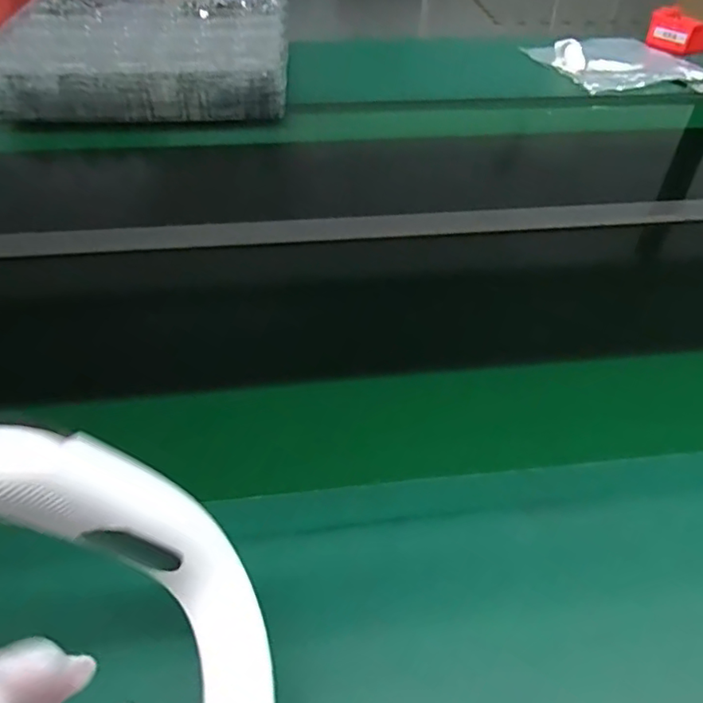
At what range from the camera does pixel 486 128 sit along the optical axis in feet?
4.639

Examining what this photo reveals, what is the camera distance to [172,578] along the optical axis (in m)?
0.307

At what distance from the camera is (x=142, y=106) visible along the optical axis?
40.32 inches

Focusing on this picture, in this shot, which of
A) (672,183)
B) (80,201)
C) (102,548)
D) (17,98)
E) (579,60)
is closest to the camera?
(102,548)

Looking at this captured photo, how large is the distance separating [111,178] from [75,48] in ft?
0.731

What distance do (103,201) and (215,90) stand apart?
34.1 centimetres

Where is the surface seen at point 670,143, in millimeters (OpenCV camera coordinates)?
(741, -482, 1338)

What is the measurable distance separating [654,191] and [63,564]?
1480mm

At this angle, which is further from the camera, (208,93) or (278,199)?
(278,199)

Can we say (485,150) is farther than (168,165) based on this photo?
Yes

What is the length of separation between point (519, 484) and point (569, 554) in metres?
0.074

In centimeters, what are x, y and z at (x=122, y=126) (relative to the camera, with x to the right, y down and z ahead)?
(-40.4, -39.5, 102.5)

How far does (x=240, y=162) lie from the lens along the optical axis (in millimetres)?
1164

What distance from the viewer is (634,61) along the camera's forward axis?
4.252 ft

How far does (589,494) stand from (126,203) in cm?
109.5

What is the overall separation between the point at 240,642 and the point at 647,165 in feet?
4.799

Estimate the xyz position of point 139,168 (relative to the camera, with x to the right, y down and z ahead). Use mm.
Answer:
(-418, -361, 1147)

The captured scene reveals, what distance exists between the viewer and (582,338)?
4.501 ft

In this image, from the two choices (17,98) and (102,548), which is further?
(17,98)

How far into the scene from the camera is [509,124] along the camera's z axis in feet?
4.559

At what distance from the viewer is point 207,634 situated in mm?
317

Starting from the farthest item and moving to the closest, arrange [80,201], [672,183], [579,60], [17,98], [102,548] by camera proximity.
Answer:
1. [672,183]
2. [579,60]
3. [80,201]
4. [17,98]
5. [102,548]

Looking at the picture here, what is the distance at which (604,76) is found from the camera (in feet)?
4.051
